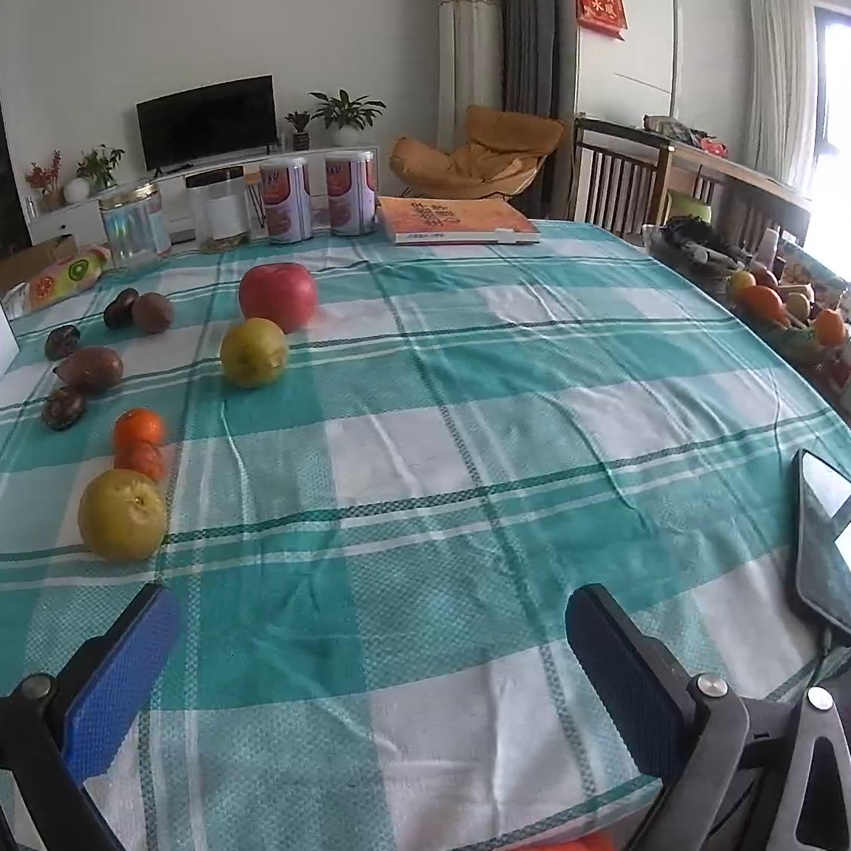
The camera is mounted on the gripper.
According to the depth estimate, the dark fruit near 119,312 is 40.7 centimeters from the camera.
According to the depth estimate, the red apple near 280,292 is 35.1 centimeters from the camera.
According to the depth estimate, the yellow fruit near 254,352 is 30.1 centimeters from the camera.
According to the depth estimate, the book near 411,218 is 55.8 centimeters from the camera.
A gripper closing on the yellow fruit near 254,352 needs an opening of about 5.0 centimeters.
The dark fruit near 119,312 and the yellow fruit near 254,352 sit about 22.6 centimeters from each other.
